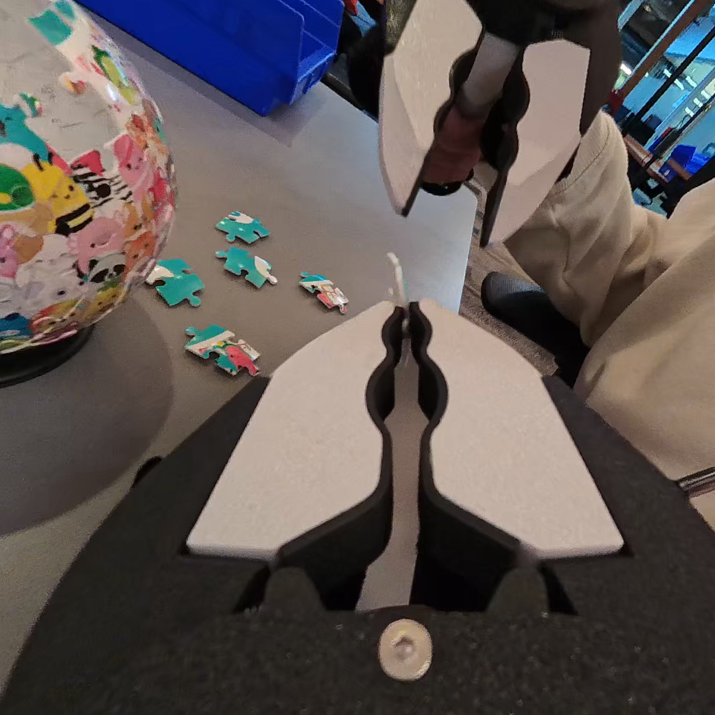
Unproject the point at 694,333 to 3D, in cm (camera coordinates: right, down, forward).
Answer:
(21.1, -1.7, 25.4)

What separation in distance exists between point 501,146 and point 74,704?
6.92 inches

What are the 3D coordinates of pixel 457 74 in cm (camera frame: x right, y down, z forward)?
(3.9, -10.7, 15.9)

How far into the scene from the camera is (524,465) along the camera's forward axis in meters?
0.07

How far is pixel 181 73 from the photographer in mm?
432

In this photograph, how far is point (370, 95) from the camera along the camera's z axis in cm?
20.0

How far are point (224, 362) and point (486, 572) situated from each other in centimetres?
19.3

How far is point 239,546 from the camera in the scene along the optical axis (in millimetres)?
67

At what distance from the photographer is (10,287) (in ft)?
0.44

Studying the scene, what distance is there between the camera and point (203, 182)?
0.34 metres

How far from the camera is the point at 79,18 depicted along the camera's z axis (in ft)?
0.45

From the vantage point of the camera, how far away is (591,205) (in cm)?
28.8

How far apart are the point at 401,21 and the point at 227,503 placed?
6.58 inches

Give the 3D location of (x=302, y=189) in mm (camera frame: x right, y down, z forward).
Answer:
(-46, -154, 404)

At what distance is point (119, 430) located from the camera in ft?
0.66

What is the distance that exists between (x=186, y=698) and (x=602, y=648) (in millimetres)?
44
